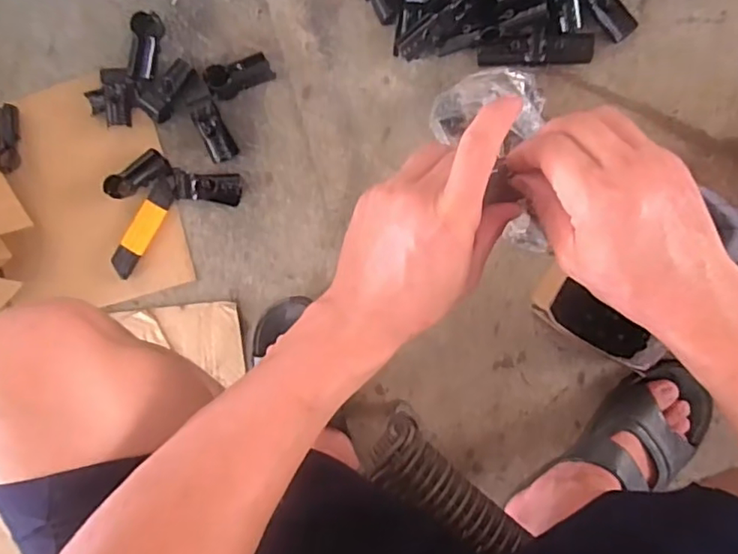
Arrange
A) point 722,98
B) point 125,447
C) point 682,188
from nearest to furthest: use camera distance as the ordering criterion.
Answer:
point 682,188
point 125,447
point 722,98

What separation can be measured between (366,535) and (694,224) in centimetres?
31.8

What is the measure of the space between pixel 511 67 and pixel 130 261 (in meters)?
0.531

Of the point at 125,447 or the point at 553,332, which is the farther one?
the point at 553,332

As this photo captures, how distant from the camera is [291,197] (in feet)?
2.417

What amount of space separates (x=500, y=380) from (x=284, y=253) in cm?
31.2

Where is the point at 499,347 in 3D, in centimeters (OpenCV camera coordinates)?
(16.0, 8.6, 71.5)

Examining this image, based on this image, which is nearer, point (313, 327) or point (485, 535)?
point (313, 327)

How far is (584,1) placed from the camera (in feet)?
2.210

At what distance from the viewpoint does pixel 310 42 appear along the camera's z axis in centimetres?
73.3

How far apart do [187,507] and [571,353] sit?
0.519 m

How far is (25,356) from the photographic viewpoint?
352mm

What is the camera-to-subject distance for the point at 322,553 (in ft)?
1.424

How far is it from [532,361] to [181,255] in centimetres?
46.1

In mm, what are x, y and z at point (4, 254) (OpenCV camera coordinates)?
(-479, -29, 756)

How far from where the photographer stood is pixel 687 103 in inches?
27.15

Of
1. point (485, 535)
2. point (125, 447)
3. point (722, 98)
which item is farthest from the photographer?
point (722, 98)

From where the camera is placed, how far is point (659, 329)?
1.071ft

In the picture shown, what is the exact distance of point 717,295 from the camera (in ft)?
1.021

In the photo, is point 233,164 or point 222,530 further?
point 233,164

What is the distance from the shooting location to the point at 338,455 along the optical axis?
2.176 ft

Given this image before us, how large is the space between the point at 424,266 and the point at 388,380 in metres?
0.421

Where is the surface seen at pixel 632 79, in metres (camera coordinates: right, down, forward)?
(0.314, -0.236, 0.696)
